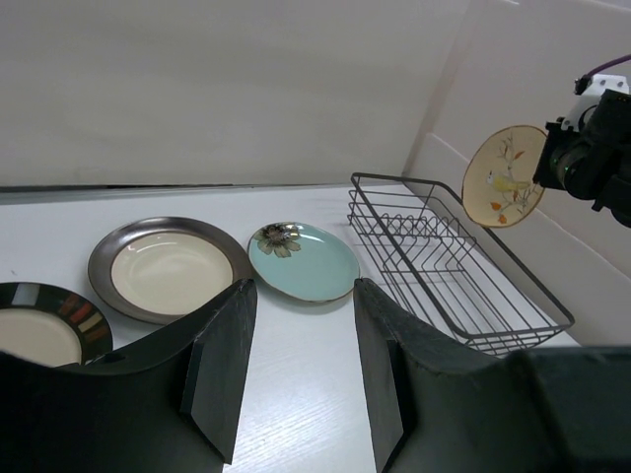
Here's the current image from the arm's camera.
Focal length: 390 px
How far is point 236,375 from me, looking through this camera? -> The estimated depth of point 236,375 from the camera is 11.5 cm.
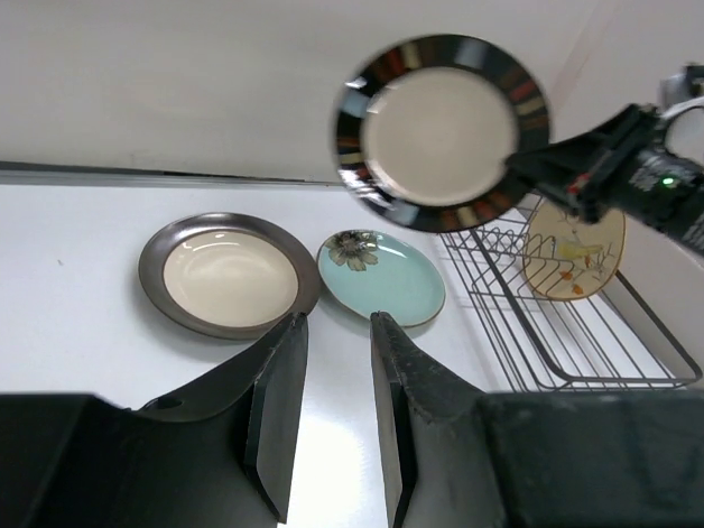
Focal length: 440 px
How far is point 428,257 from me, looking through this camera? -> The estimated depth of point 428,257 from the camera is 75.1 cm.
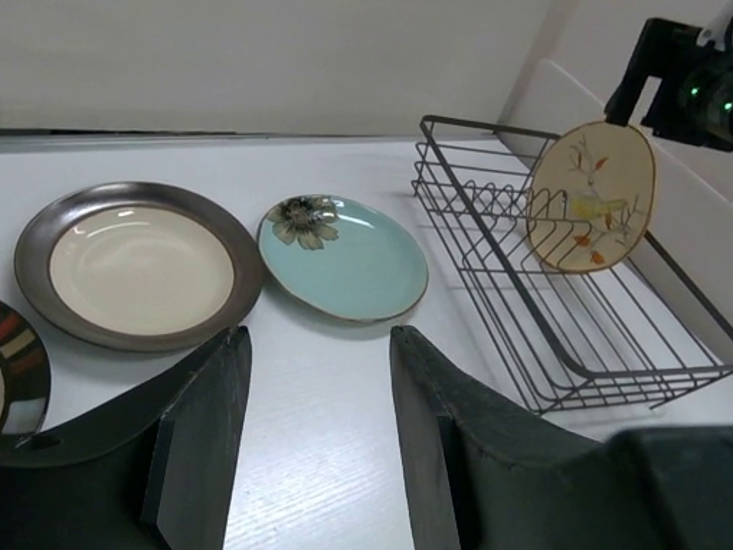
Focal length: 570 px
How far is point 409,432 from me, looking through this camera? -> The estimated depth of point 409,432 from the camera is 11.9 cm.
